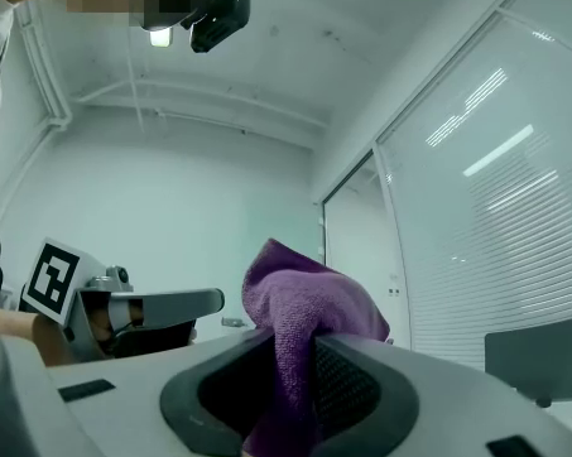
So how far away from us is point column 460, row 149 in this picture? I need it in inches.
Around 27.5 in.

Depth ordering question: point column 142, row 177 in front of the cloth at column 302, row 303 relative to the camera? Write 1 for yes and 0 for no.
0

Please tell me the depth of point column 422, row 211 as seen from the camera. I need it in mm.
Around 890 mm.

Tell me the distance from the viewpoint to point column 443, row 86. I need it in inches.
Around 30.7 in.

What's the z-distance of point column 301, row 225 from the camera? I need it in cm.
Around 202.4 cm.

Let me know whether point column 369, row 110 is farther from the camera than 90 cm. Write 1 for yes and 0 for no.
1

